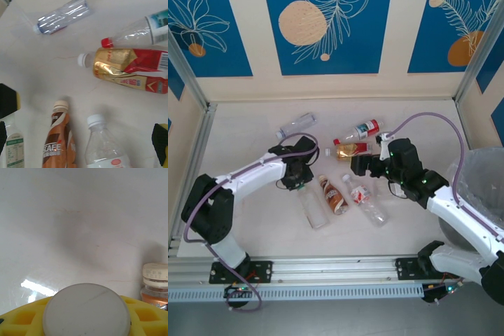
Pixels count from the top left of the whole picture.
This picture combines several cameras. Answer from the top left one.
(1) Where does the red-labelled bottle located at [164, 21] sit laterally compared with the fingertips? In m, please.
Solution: The lateral offset of the red-labelled bottle located at [164, 21] from the gripper fingertips is 0.155 metres to the right.
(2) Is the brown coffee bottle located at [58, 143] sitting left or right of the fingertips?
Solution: To line up with the brown coffee bottle located at [58, 143], the gripper must shift left.
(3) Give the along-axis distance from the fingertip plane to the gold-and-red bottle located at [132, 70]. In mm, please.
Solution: Depth-wise, along the approach, the gold-and-red bottle located at [132, 70] lies in front of the fingers by 167 millimetres.
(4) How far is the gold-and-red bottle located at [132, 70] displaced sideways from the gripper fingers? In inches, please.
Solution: The sideways correction needed to align the end effector with the gold-and-red bottle located at [132, 70] is 3.6 inches to the right.
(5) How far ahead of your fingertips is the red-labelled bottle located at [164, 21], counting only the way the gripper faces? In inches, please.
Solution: The along-axis distance from the fingertips to the red-labelled bottle located at [164, 21] works out to 8.6 inches.
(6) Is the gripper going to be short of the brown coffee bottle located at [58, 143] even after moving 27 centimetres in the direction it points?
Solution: No
